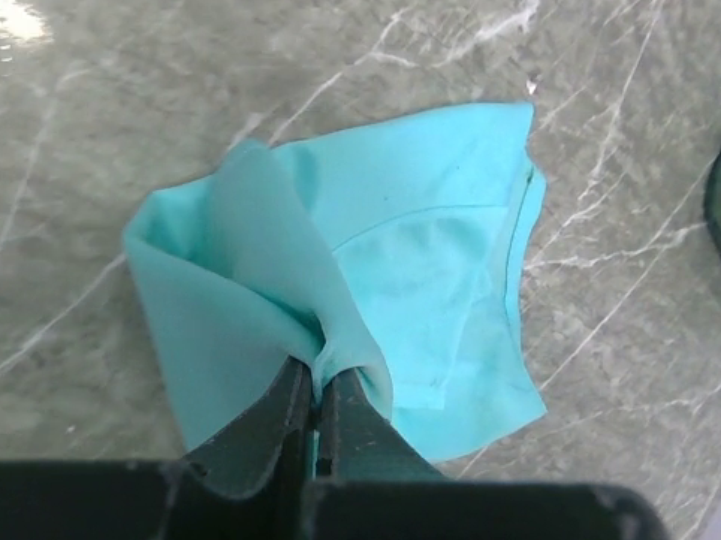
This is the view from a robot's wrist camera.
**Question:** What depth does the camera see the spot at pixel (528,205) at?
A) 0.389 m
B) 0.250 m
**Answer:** A

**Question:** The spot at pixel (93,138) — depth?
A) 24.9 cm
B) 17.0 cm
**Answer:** A

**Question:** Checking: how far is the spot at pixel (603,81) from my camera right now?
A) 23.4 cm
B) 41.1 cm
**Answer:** B

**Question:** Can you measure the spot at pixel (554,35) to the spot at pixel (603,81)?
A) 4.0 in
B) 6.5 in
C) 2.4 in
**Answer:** C

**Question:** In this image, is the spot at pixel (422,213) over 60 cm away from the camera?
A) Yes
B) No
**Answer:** B

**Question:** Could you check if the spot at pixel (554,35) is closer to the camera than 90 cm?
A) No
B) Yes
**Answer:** B

